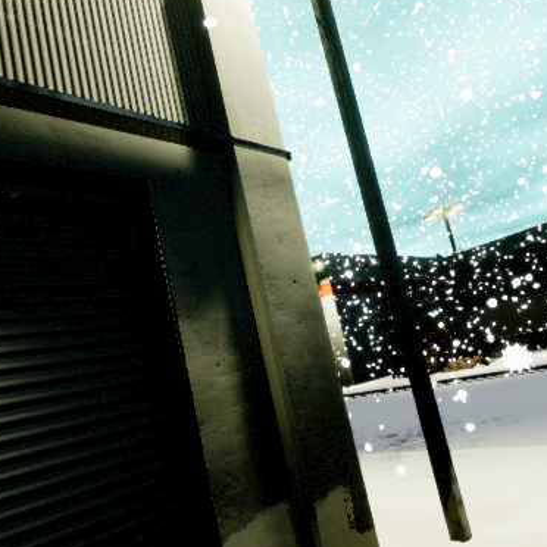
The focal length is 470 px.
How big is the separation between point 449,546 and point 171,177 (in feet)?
16.3

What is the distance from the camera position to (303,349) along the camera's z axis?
5.27 meters

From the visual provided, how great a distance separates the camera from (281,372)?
494 centimetres

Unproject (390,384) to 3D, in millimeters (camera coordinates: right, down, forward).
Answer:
(7434, 7203, 29801)

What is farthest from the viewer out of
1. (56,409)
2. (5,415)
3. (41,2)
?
(41,2)

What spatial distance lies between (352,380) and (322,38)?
32.8 meters

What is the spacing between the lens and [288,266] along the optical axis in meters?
5.52

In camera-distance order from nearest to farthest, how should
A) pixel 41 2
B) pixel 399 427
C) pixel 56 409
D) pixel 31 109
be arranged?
pixel 56 409 → pixel 31 109 → pixel 41 2 → pixel 399 427

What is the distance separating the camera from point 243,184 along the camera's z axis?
213 inches

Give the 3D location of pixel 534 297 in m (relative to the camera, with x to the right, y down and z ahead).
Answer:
(18.57, 1.89, 34.08)

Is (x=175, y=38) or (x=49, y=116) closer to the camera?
(x=49, y=116)

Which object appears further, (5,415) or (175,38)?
(175,38)

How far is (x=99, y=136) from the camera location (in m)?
4.51

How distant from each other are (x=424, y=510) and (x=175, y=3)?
7.19 meters

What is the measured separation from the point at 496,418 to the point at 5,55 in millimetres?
13581

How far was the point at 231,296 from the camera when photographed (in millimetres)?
5046

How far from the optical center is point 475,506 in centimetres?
597

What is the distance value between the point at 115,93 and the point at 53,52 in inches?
24.4

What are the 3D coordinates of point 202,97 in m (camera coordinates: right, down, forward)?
(-0.85, -2.04, 5.69)

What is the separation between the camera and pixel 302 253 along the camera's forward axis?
577cm

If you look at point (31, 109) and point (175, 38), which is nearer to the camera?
point (31, 109)

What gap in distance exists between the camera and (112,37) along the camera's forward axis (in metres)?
5.01

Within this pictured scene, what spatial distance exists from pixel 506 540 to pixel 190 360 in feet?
12.6
